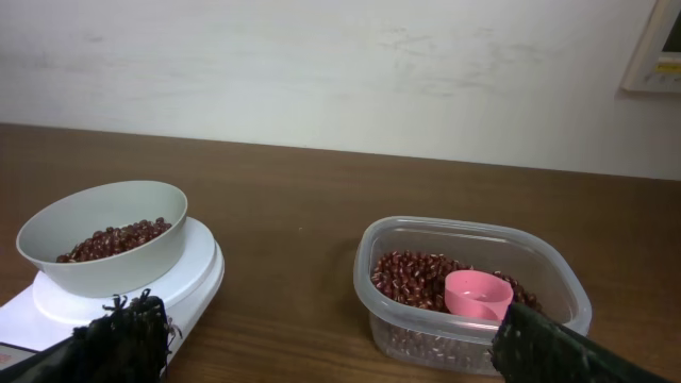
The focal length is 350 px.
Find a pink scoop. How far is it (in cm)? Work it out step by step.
Position in the image: (483, 306)
Edge pixels: (445, 290), (511, 299)
Size in pixels = √((511 - 445)² + (299 - 290)²) = 67 px
True size ≈ 4.4 cm
Depth = focal length · true size / size in pixels = 350 · 4.4 / 67 = 23.0 cm
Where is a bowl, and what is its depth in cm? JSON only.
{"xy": [117, 203], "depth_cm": 33.1}
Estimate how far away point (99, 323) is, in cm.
7.4
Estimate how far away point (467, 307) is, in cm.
23.3
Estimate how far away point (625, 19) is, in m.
0.470
